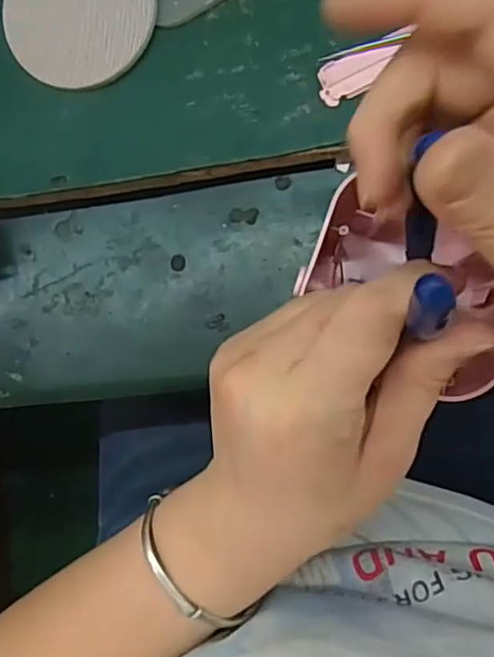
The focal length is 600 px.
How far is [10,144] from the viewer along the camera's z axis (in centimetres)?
30.3

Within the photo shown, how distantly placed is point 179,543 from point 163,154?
0.596 ft

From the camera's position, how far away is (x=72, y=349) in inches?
12.81

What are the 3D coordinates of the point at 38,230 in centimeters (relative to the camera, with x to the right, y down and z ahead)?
(-11.6, -5.5, 33.0)

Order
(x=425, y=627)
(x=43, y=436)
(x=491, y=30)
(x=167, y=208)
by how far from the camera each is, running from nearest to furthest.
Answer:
(x=491, y=30), (x=425, y=627), (x=167, y=208), (x=43, y=436)

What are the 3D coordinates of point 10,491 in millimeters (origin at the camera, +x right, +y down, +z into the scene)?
(-391, 269, 985)

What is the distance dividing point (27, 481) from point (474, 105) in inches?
39.04

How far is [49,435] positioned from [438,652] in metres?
0.910

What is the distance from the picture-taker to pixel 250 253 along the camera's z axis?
12.49 inches

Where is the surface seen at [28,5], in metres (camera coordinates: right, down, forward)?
(-0.110, -0.163, 0.297)

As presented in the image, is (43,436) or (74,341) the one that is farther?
(43,436)

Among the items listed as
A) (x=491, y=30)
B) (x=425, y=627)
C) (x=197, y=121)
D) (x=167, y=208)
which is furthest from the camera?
(x=167, y=208)

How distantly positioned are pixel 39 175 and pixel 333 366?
0.647 feet

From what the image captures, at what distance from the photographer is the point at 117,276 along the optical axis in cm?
32.3

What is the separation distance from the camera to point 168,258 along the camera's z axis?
1.053 ft

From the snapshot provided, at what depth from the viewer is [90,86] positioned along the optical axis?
0.982 feet

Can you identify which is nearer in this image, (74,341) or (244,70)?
(244,70)

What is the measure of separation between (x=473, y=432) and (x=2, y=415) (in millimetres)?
782

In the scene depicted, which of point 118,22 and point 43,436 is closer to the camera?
point 118,22

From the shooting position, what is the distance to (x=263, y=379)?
0.196m

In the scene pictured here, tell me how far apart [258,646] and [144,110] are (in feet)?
0.812

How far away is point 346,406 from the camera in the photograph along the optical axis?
187 millimetres

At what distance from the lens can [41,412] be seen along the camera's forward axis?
1.030m
